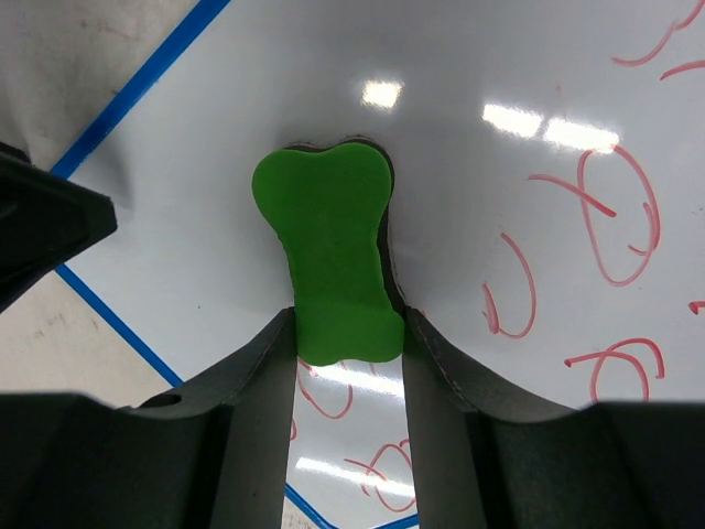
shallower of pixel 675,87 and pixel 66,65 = pixel 675,87
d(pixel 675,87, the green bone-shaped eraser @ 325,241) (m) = 0.116
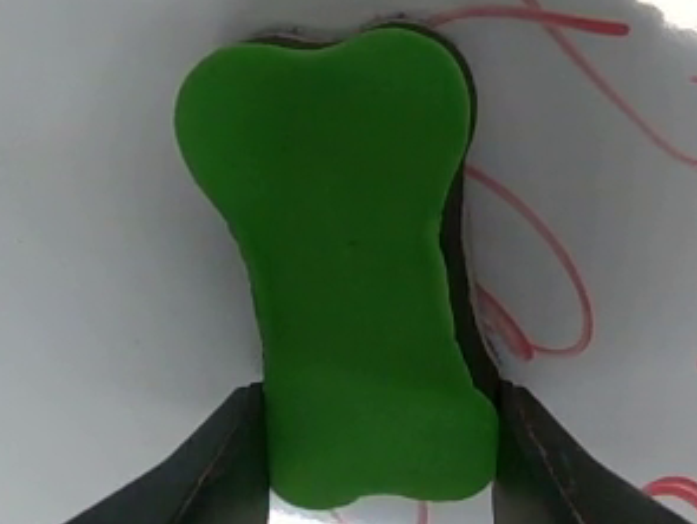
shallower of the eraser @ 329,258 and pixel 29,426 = eraser @ 329,258
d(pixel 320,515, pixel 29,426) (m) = 0.061
